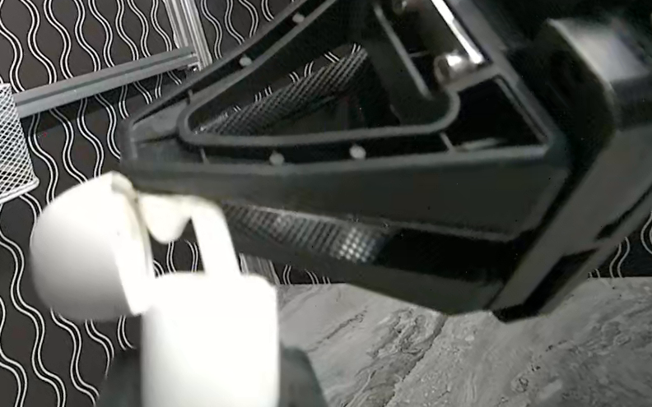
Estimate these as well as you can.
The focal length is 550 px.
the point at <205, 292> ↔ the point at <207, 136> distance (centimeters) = 3.7
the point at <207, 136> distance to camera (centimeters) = 10.8
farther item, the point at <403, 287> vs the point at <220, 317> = point at <403, 287>
